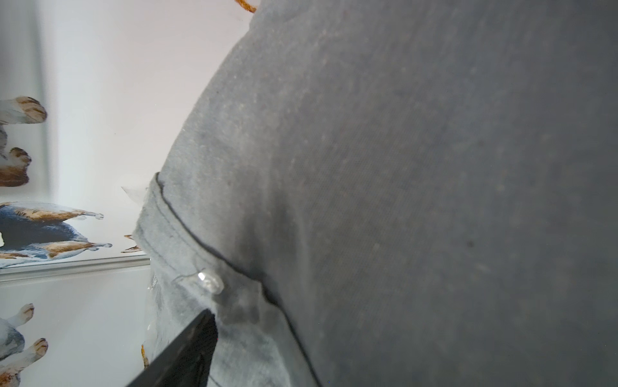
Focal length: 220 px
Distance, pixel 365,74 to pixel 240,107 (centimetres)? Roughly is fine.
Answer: roughly 5 centimetres
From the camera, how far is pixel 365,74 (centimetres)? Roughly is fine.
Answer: Its depth is about 7 centimetres.
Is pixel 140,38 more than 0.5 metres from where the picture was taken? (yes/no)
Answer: No
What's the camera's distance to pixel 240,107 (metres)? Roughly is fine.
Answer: The camera is 0.09 metres from pixel 240,107.
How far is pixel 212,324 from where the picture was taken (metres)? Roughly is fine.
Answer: 0.09 metres or so.
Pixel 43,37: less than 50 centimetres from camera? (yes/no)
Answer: Yes
